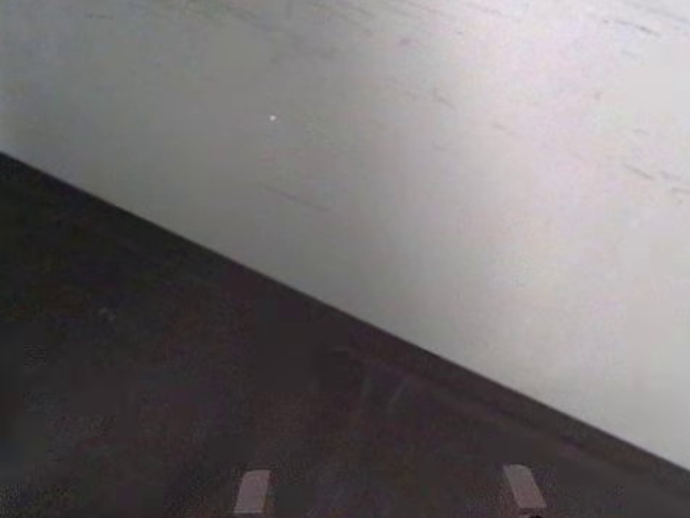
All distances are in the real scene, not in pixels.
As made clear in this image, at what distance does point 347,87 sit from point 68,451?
530mm

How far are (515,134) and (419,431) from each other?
0.41 m

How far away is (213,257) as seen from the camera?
45.0 centimetres

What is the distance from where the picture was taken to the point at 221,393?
32.5cm

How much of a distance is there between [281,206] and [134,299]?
405mm

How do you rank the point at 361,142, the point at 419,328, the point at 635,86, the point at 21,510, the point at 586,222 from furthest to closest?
the point at 419,328, the point at 361,142, the point at 586,222, the point at 635,86, the point at 21,510

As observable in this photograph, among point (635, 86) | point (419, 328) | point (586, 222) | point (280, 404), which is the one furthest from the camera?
point (419, 328)

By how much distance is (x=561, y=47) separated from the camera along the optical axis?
0.60 m

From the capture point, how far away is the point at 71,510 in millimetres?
241

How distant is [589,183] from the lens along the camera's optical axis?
631 millimetres

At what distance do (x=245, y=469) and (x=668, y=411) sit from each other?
60.7 cm

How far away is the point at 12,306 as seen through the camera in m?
0.34

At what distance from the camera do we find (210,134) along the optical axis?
2.505 ft

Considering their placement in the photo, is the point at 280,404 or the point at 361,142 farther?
the point at 361,142

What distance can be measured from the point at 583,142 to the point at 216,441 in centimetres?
51.1

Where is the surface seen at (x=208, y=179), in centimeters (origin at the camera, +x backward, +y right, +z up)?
(-78.9, -18.8, 10.9)

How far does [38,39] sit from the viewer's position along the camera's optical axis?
31.66 inches

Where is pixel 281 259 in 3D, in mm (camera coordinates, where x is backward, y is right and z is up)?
(-794, -87, 0)

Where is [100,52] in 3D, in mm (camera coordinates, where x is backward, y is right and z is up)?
(-779, -331, 279)

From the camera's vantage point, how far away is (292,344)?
0.38 m

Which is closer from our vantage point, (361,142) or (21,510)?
(21,510)

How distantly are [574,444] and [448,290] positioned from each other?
0.37m
